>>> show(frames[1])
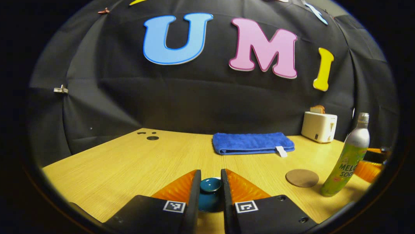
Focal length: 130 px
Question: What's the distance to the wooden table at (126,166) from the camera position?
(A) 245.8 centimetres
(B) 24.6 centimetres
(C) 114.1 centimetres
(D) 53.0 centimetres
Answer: (B)

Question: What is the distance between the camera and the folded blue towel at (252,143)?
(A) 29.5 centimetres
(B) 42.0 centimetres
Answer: (B)

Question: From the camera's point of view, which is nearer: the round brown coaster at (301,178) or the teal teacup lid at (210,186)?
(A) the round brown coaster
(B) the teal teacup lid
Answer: (B)

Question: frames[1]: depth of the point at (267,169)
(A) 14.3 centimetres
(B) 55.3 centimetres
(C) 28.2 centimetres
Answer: (C)

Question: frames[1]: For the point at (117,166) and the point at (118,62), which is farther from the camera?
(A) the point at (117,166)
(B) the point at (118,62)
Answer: (B)

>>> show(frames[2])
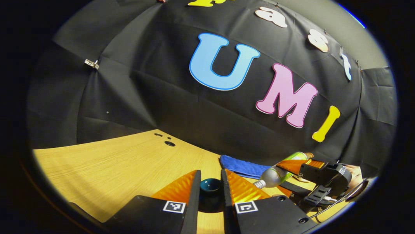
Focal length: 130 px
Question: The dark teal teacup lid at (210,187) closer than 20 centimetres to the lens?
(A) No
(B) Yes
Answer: (B)

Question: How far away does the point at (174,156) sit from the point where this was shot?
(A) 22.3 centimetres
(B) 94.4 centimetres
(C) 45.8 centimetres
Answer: (C)

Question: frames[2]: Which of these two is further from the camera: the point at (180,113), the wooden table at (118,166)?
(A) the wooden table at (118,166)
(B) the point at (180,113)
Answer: (B)

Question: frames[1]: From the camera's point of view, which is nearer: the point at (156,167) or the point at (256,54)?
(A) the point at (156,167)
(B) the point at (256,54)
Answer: (A)

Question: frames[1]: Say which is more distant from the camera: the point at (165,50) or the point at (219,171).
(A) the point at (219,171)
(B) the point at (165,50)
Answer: (B)

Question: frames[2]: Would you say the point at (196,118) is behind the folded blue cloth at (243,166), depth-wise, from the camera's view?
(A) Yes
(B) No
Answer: (A)

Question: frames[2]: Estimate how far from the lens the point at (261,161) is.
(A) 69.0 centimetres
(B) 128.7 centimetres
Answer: (A)

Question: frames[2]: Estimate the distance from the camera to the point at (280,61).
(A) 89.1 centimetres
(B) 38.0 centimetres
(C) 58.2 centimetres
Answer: (C)

